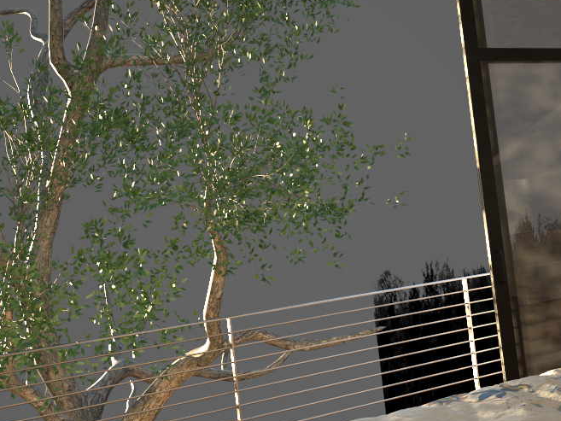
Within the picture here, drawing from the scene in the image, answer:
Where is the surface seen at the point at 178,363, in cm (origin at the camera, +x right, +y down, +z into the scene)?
(-142, 212, 1069)

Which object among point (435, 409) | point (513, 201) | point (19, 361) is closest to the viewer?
point (435, 409)

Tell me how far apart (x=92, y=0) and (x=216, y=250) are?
6903 mm

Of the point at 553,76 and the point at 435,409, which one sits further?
the point at 553,76

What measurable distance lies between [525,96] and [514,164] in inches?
15.1

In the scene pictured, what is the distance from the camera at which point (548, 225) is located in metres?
3.94

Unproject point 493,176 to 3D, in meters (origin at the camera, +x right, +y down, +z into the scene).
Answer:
(1.09, -0.18, 3.81)

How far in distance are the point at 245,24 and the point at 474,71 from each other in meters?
4.39

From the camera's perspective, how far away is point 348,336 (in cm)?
1182

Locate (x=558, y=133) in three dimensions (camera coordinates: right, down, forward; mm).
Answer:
(1518, -419, 4007)

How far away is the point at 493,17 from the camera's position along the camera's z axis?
12.8 feet

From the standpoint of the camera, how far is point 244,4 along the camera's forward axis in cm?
765

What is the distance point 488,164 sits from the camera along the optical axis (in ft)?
12.5

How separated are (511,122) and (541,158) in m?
0.27

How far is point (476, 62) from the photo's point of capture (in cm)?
382

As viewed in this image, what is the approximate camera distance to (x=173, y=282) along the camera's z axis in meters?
7.30

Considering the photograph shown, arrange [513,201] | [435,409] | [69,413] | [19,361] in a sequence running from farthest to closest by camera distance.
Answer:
[69,413]
[19,361]
[513,201]
[435,409]

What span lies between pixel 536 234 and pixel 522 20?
115 centimetres

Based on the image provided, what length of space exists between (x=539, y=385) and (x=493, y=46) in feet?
6.50

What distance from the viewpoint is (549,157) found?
397 centimetres

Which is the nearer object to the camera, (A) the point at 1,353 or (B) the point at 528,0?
(B) the point at 528,0

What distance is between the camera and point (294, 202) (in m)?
8.28

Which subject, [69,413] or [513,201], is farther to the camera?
[69,413]
